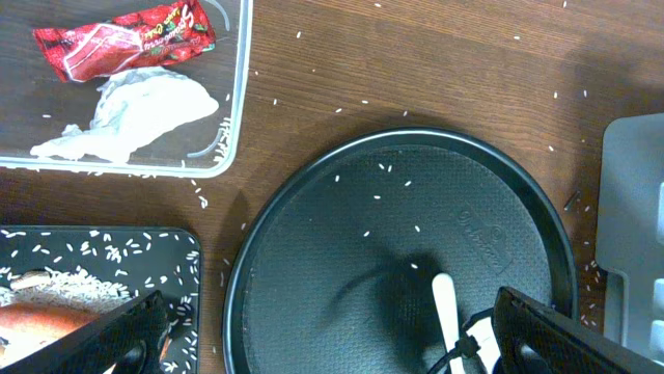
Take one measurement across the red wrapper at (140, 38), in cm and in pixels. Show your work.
Actual size ≈ 13.0 cm
Edge pixels: (45, 58), (210, 25)
Size in pixels = √((210 - 45)² + (58 - 25)²) = 168 px
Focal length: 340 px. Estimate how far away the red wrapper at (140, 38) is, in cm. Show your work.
Distance from the camera = focal length × actual size / size in pixels = 340 × 13.0 / 168 = 26.3 cm
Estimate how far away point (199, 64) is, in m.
0.301
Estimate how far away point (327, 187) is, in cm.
32.1
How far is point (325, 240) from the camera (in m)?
0.322
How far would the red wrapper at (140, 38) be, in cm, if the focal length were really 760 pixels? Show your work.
Distance from the camera = focal length × actual size / size in pixels = 760 × 13.0 / 168 = 58.8 cm
